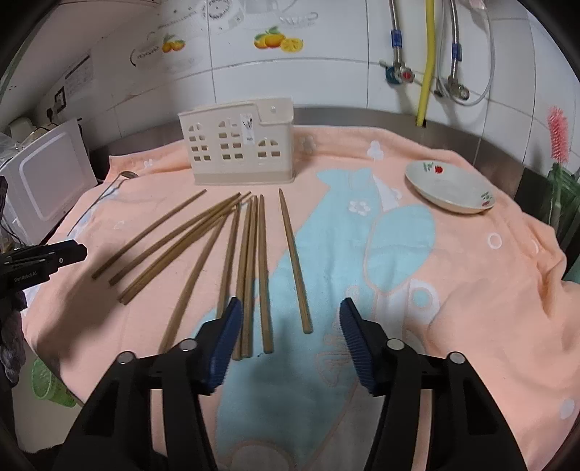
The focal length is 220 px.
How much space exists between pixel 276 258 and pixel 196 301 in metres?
0.096

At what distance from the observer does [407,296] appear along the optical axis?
189 mm

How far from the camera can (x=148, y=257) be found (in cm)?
24.6

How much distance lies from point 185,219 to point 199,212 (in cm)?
2.4

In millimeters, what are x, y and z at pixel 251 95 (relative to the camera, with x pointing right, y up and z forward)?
(-83, 325, 396)

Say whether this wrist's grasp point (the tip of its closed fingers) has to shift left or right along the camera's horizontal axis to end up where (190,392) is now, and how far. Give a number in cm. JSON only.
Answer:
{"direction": "left", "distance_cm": 3.0}

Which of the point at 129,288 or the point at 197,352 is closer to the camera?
the point at 197,352

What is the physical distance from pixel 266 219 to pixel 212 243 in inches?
3.11

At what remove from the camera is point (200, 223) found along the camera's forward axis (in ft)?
0.943

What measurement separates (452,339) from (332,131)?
413mm

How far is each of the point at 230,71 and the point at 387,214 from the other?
1.397ft

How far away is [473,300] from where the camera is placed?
16.8 centimetres

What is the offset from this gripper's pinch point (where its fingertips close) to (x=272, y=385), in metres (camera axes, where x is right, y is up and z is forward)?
(-0.013, -0.066, 0.013)

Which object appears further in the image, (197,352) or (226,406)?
(226,406)

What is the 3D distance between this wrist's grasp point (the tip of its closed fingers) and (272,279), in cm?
9.1

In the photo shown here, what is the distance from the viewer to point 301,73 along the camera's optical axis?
355 mm

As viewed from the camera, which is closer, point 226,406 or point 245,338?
point 226,406

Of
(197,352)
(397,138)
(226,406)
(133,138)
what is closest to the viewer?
(197,352)

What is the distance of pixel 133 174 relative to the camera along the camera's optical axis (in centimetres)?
42.9

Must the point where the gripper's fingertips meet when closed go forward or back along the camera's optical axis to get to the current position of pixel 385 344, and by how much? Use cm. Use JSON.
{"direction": "back", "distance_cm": 5.4}

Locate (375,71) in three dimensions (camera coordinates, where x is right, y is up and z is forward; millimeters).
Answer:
(177, 359, 327)

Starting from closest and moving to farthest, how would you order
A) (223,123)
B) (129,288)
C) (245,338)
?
(245,338) < (129,288) < (223,123)

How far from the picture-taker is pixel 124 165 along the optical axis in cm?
47.5

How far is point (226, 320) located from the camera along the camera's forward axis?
0.093m

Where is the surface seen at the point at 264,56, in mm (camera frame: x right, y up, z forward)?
(-52, 390, 332)

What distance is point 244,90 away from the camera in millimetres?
388

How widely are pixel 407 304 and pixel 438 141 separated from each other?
0.416 metres
